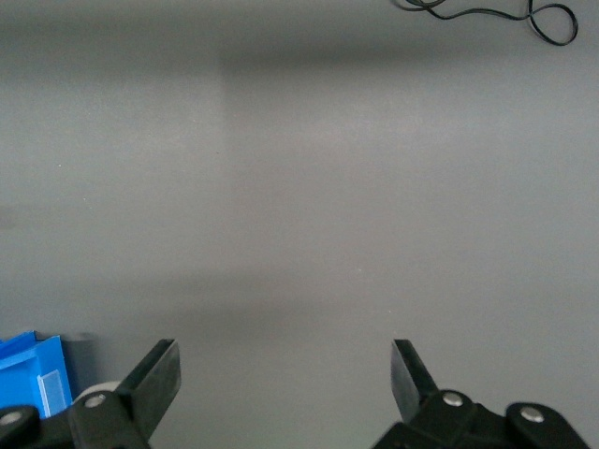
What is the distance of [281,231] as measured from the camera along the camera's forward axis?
58.0cm

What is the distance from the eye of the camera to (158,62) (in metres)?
0.548

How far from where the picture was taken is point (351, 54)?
541mm

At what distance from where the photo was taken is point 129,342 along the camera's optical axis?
615 millimetres

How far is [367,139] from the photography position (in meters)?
0.557

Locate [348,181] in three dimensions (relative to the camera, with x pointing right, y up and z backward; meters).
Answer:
(0.073, 0.070, -0.566)

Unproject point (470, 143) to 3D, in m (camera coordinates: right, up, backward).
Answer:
(0.259, 0.127, -0.555)

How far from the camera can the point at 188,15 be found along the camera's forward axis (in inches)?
21.21

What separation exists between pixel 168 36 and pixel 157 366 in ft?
1.815

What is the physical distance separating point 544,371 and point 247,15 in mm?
745

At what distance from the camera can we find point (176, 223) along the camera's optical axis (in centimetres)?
58.3

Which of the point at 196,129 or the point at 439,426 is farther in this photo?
the point at 196,129

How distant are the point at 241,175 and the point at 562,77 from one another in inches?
20.07

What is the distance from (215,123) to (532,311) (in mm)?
592

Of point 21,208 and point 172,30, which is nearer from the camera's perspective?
point 172,30

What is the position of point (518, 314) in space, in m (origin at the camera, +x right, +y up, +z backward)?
(0.356, -0.146, -0.589)

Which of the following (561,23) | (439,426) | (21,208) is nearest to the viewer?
(439,426)

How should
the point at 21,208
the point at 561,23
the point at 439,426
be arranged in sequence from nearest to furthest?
the point at 439,426 < the point at 561,23 < the point at 21,208

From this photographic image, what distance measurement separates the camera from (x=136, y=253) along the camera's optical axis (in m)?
0.592

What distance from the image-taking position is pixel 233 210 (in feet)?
1.892

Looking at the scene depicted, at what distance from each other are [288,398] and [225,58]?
1.848ft

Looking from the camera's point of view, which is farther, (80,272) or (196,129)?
(80,272)

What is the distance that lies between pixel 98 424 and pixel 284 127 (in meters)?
0.505
